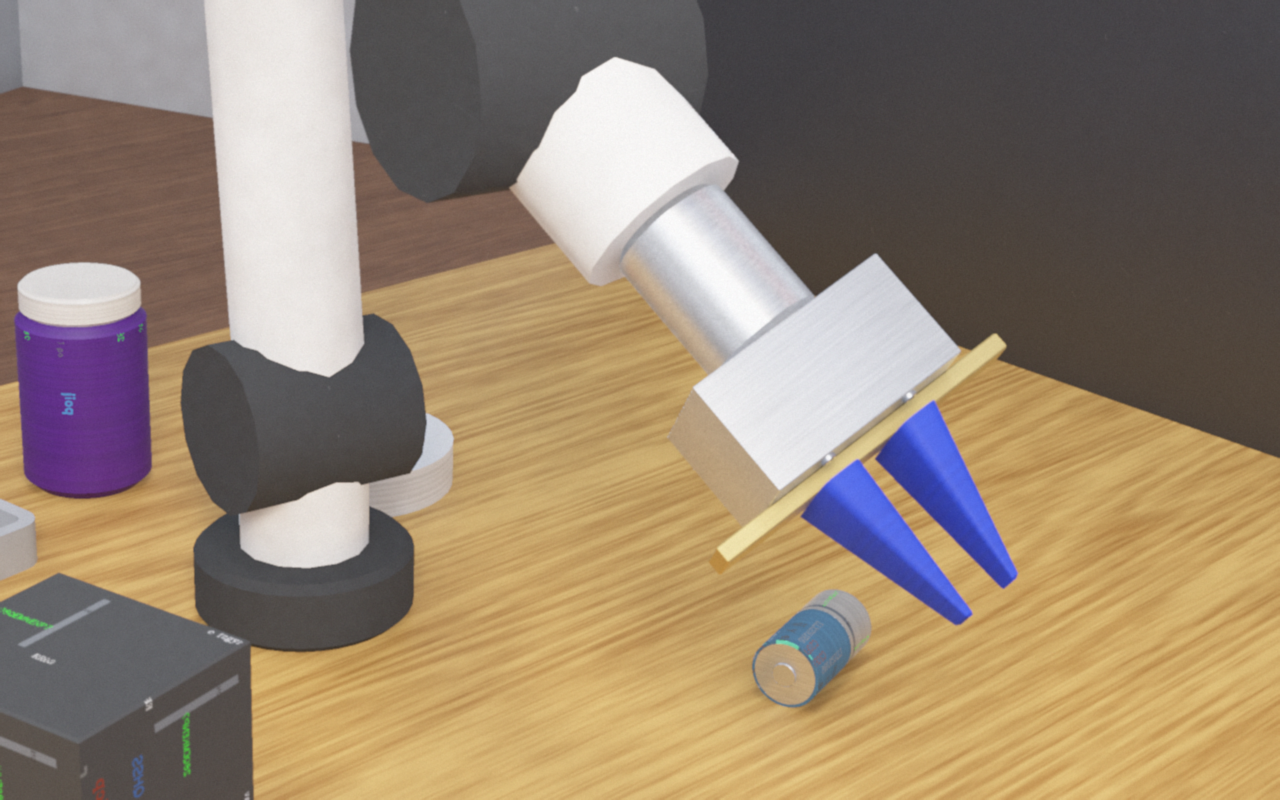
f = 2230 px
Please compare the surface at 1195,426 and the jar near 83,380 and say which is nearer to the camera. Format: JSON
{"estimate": "jar near 83,380"}
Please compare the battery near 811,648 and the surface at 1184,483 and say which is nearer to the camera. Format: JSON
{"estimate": "battery near 811,648"}
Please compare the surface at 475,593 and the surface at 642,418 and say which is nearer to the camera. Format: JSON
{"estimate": "surface at 475,593"}
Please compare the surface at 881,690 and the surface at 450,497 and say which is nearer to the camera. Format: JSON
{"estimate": "surface at 881,690"}
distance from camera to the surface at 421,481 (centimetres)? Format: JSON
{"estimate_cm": 117.8}
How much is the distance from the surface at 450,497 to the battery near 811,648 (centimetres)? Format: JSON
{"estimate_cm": 27.7}
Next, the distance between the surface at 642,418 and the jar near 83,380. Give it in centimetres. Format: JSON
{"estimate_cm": 33.5}
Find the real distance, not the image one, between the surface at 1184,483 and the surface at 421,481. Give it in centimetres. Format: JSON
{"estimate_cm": 43.3}
